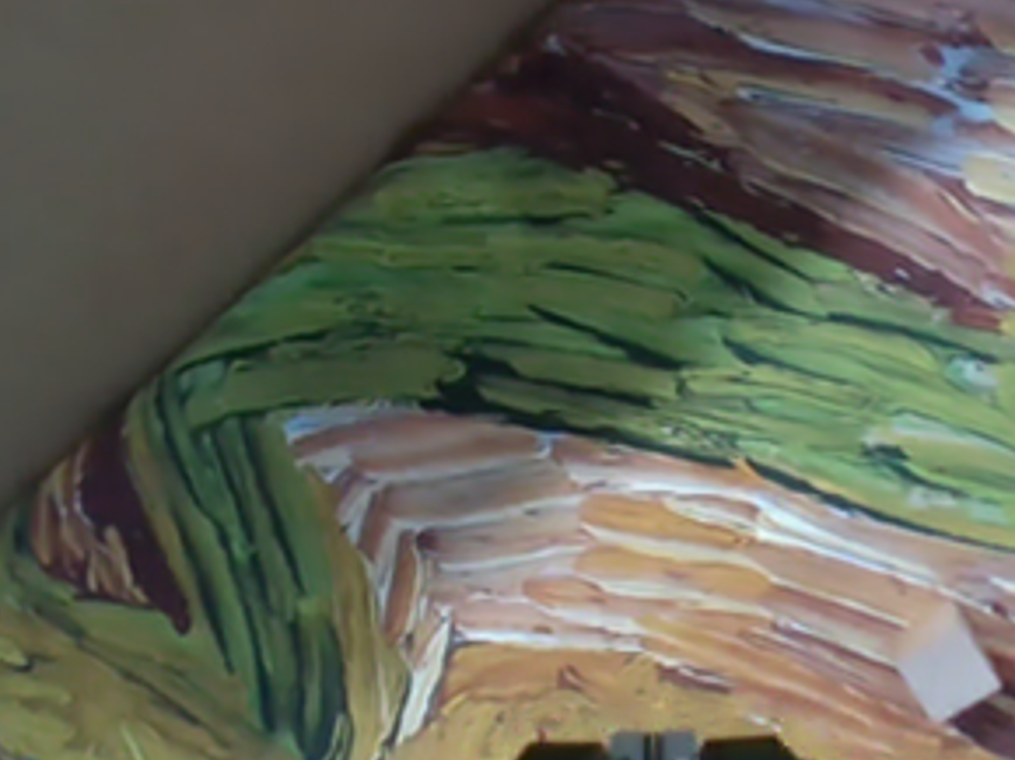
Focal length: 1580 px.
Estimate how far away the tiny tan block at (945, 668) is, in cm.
37.1
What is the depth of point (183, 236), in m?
0.374
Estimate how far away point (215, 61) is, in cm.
33.7
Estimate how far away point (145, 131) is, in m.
0.340
